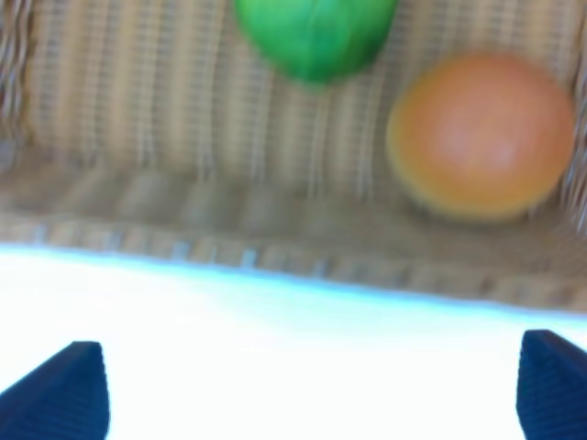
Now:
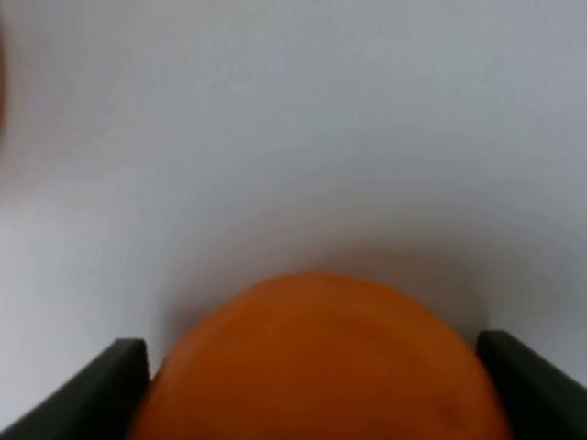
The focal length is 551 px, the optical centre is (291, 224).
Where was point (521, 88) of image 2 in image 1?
out of view
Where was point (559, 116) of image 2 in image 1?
out of view
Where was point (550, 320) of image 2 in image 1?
out of view
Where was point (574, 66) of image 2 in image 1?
out of view
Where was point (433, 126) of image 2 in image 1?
out of view
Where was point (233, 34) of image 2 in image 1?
out of view
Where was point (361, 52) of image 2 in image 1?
out of view
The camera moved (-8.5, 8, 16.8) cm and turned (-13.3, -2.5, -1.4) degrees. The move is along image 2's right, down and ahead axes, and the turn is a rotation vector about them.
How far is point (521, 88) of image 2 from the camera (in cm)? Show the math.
In image 1: out of view, so can't triangulate
Depth by eye ~ 11.4 cm
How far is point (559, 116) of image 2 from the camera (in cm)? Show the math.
In image 1: out of view, so can't triangulate
Depth by eye ~ 11.5 cm
